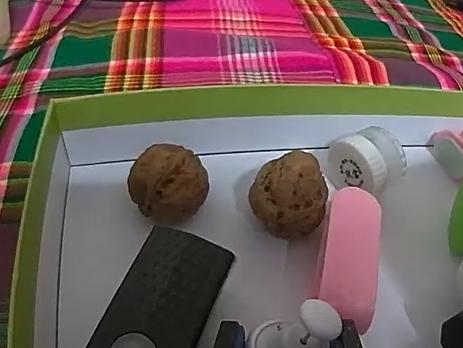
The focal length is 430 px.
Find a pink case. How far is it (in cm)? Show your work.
Pixel: (347, 277)
Opposite edges: (318, 254), (378, 264)
Span in the image = √((378 − 318)² + (264 − 254)²) = 61 px
True span ≈ 1.9 cm
Distance = focal length × true span ÷ span in the image = 430 × 1.9 ÷ 61 = 13.4 cm
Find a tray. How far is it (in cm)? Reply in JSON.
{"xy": [84, 232], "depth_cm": 14.5}
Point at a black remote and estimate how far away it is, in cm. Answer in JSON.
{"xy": [167, 296], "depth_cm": 11.3}
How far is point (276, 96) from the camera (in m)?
0.162
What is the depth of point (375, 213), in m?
0.140
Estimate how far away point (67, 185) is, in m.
0.154
